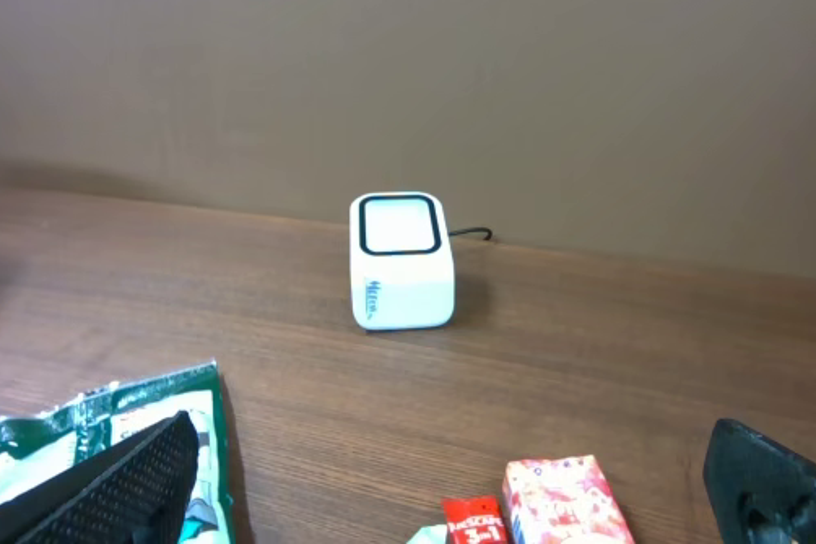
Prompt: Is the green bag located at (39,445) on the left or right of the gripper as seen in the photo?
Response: Left.

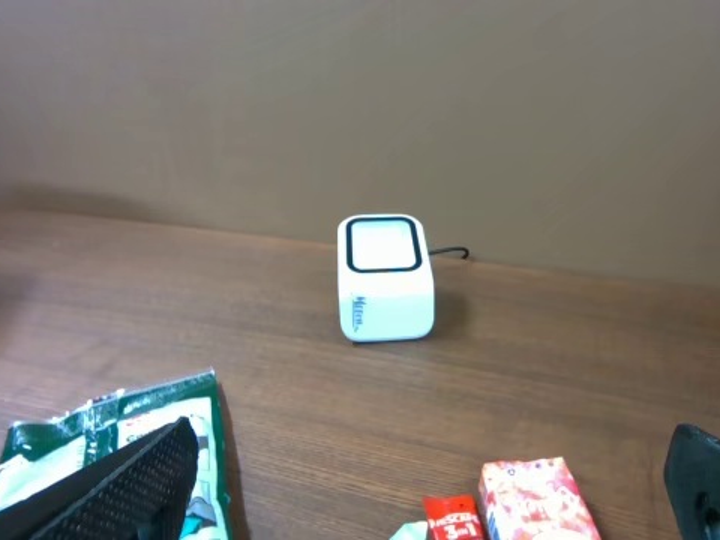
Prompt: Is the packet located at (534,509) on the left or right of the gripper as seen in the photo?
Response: Right.

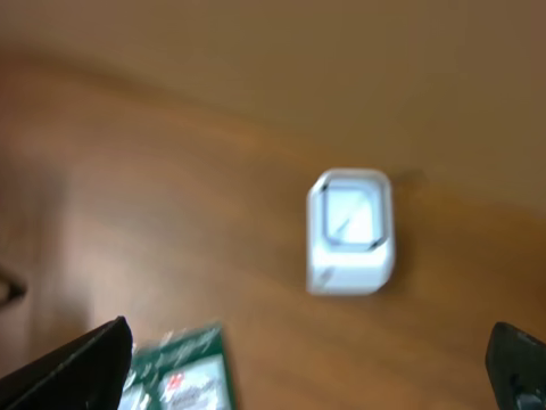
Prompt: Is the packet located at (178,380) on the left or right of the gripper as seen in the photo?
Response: Left.

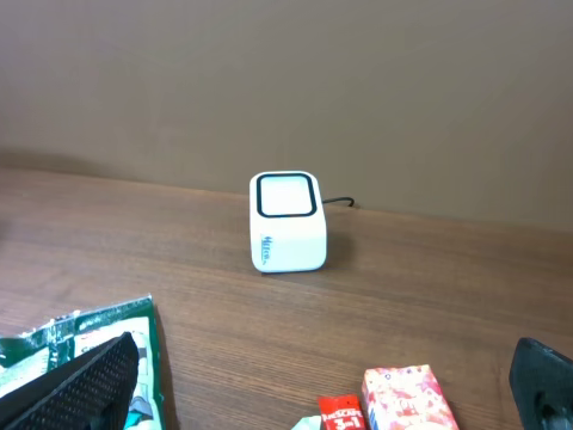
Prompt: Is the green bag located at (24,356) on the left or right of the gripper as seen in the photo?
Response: Left.

